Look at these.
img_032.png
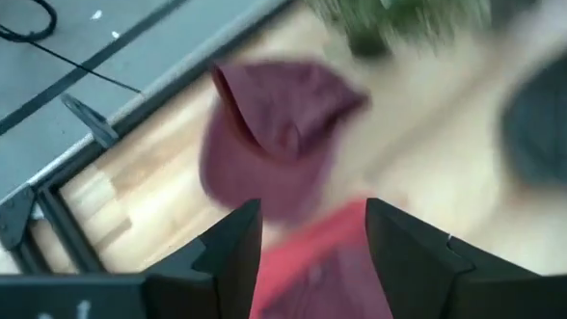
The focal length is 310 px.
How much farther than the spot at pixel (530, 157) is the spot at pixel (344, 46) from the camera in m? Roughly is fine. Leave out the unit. 0.09
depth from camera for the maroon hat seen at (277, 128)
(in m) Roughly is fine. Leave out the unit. 0.41
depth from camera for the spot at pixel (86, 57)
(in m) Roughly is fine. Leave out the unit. 1.54
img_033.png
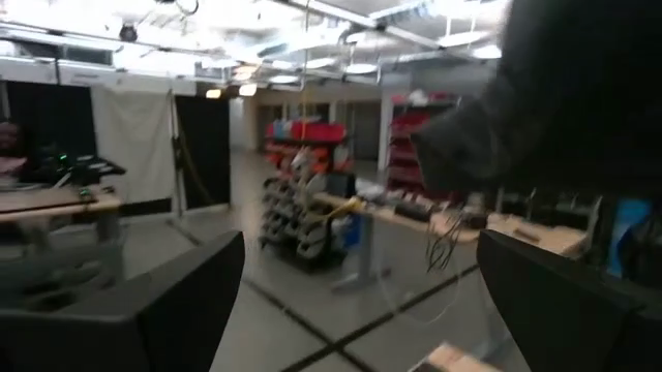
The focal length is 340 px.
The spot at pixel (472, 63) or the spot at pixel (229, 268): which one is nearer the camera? spot at pixel (229, 268)
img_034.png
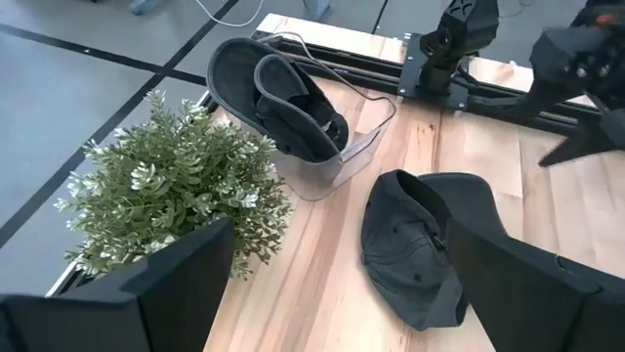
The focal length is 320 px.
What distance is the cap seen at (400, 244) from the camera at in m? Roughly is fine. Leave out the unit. 0.42
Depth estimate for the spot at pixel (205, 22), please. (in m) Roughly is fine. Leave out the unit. 2.35
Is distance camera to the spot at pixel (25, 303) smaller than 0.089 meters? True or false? true
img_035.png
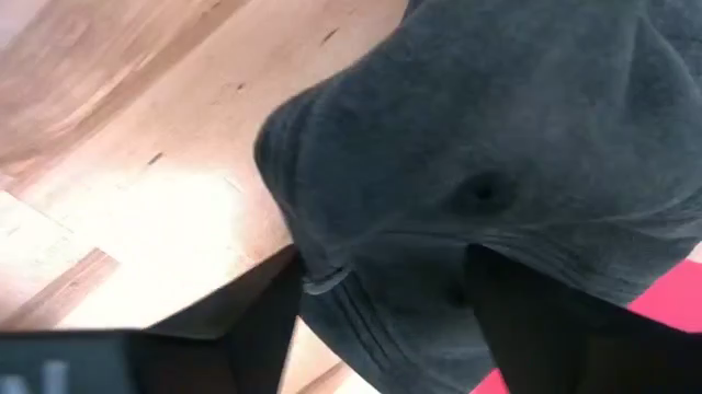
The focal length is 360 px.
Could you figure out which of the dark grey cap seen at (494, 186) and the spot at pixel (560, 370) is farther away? dark grey cap seen at (494, 186)
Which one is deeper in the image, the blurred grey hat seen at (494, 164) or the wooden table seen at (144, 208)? wooden table
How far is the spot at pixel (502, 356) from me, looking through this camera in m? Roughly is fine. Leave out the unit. 0.09
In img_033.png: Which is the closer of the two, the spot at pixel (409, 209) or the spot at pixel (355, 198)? spot at pixel (409, 209)
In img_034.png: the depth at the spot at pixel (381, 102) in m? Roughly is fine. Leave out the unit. 0.60
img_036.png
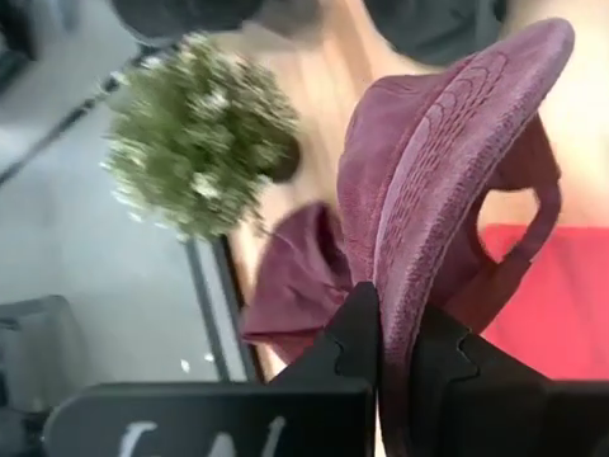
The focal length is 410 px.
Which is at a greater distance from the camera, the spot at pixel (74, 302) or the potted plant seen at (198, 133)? spot at pixel (74, 302)
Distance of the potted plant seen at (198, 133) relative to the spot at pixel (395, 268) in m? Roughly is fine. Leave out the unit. 0.32
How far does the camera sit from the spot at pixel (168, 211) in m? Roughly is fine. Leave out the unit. 0.39
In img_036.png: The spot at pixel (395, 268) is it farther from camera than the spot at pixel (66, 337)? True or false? false
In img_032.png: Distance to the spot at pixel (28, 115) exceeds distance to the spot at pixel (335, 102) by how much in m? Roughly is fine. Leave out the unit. 1.13
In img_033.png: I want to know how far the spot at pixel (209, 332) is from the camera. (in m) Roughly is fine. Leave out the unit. 0.08
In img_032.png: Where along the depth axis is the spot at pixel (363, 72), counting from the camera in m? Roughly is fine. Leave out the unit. 0.43
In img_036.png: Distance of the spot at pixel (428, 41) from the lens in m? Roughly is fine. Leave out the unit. 0.41
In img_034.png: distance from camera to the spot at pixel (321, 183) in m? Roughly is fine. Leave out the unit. 0.48
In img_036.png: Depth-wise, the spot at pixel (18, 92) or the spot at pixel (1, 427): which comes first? spot at pixel (1, 427)
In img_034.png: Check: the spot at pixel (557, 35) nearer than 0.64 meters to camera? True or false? true
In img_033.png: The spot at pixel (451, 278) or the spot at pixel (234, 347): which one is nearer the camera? spot at pixel (234, 347)
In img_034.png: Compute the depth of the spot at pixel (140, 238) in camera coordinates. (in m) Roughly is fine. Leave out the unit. 0.24
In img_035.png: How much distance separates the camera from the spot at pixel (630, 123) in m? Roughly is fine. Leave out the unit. 0.12
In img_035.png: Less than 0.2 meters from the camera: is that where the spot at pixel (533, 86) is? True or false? true
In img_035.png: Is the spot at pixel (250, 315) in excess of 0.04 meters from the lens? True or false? true
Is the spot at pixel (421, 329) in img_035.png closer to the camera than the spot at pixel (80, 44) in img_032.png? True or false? true
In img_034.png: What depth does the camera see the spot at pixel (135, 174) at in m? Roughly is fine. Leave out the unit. 0.23
